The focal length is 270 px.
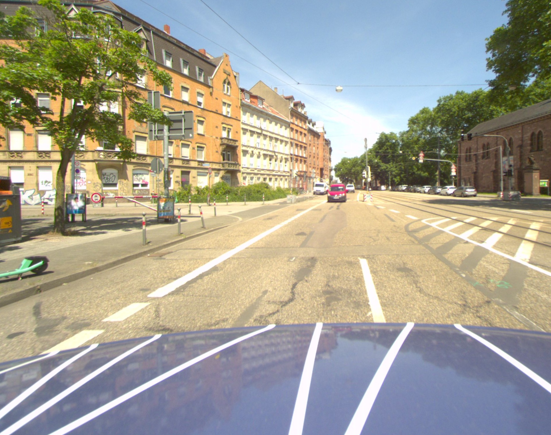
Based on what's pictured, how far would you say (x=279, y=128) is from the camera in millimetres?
50759

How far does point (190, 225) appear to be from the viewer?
12.4 m

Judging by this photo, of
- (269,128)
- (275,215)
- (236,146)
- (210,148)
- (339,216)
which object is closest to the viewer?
(339,216)

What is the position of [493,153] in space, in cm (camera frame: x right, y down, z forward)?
(3227, -933, 3438)

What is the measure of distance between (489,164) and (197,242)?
45.2 m

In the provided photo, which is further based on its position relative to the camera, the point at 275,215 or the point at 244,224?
the point at 275,215

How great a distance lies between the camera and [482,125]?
39.0m

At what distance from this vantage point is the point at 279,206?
72.1ft

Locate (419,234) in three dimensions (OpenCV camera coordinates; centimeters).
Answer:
(435, 55, 761)

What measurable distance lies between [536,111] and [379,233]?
122ft

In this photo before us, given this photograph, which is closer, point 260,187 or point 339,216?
point 339,216

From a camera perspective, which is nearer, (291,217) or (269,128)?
(291,217)

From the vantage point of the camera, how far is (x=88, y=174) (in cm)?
2739

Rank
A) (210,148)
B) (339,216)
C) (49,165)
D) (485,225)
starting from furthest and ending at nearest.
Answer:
(210,148), (49,165), (339,216), (485,225)

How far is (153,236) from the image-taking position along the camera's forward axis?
1008 cm

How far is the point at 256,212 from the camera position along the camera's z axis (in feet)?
59.6

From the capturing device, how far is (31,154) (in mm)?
27796

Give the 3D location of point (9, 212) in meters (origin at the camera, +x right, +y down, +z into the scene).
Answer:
(-6.55, -0.20, 8.00)

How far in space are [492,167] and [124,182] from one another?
47.8 meters

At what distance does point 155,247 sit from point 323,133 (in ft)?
222

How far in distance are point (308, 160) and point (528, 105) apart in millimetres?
41708

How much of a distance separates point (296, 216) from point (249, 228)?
4311 millimetres

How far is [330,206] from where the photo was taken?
59.2 ft
